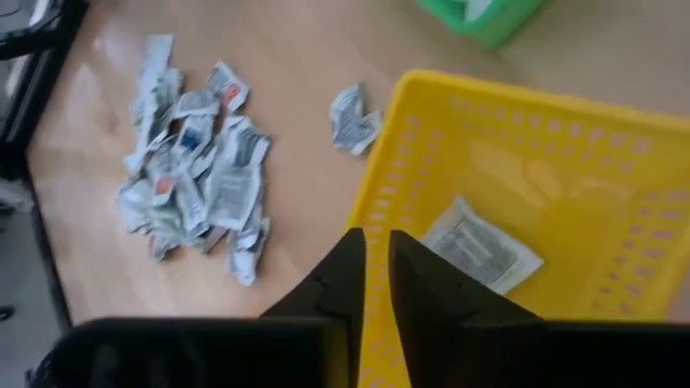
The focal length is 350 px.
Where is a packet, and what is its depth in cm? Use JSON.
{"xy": [480, 246], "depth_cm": 16.4}
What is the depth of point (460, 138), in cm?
18.4
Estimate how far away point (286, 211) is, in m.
0.26
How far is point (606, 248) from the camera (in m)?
0.15
